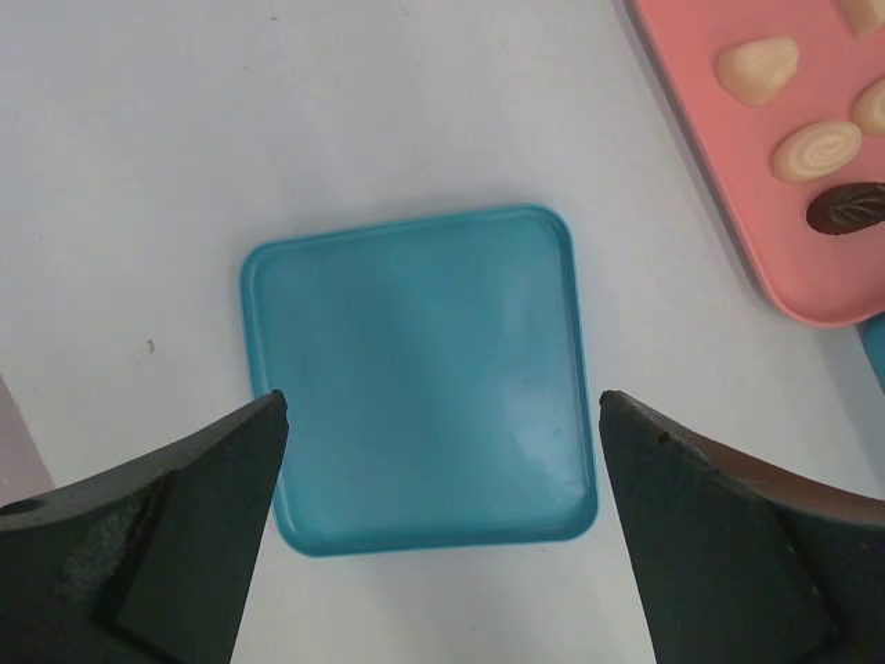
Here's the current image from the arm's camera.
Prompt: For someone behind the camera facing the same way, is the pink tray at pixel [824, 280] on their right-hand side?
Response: yes

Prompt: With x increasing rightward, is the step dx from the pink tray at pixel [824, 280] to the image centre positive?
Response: no

